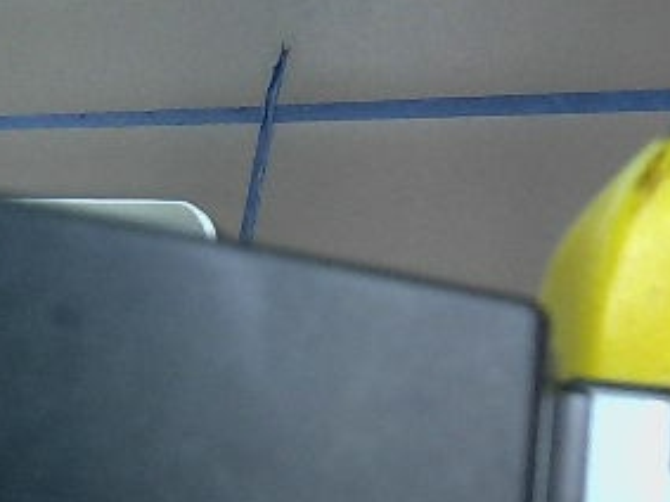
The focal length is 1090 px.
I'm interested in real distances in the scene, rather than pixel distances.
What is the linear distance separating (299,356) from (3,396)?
2.0 centimetres

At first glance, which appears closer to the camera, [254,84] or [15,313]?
[15,313]

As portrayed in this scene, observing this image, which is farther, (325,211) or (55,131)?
(55,131)

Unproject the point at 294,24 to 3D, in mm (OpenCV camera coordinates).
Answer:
(-21, -124, 630)

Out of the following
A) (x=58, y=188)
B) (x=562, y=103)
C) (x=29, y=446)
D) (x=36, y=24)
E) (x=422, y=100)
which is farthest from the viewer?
(x=36, y=24)

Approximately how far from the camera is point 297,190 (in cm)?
59.9

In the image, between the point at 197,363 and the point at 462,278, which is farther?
the point at 462,278

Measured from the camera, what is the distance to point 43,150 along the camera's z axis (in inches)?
29.61

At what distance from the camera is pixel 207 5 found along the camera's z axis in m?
0.68

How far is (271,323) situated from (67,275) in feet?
0.05

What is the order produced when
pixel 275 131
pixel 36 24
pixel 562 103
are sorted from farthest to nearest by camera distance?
1. pixel 36 24
2. pixel 275 131
3. pixel 562 103

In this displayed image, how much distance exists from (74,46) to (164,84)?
0.331ft

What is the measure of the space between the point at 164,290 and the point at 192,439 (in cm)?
1.1

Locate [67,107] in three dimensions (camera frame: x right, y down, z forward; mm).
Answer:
(-170, -90, 746)

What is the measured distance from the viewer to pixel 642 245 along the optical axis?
0.12 metres

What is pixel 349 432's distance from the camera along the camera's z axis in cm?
8.3

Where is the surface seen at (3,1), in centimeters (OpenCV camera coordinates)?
(-22.9, -17.2, 82.3)

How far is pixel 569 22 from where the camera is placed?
0.51 metres

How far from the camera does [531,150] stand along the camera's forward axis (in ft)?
1.67

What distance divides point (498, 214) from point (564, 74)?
71 mm

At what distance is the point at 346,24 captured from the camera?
1.979 ft

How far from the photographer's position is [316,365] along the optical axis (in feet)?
0.27
